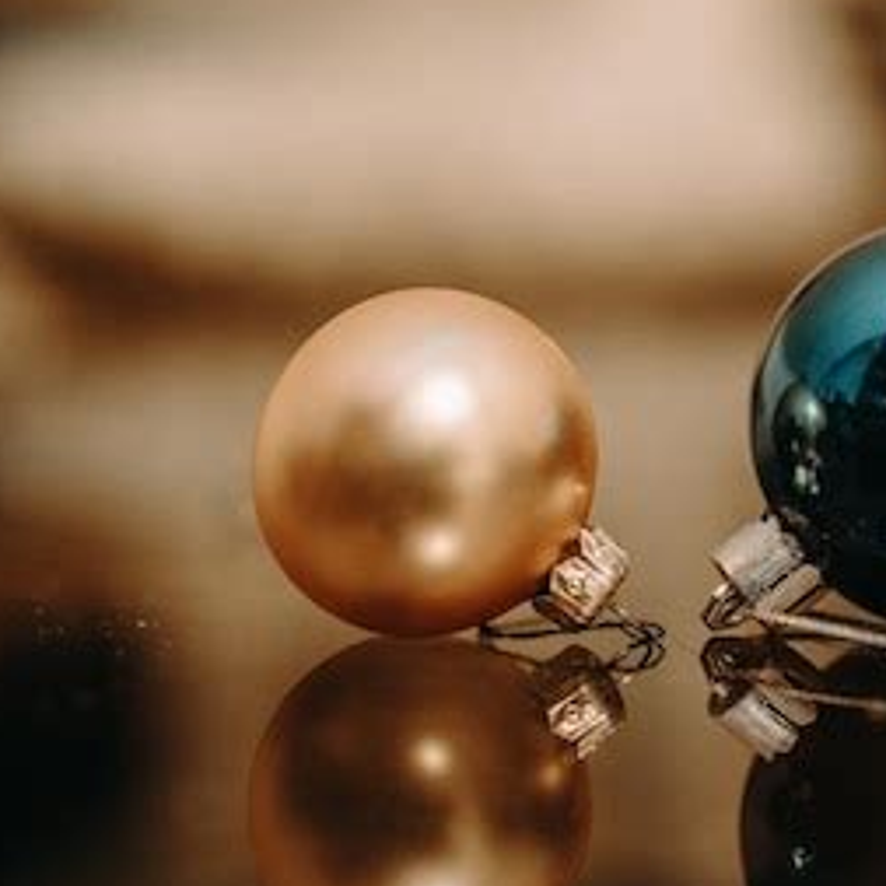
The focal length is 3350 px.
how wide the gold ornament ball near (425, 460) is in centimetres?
3.4
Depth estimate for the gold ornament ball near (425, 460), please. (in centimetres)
32.6
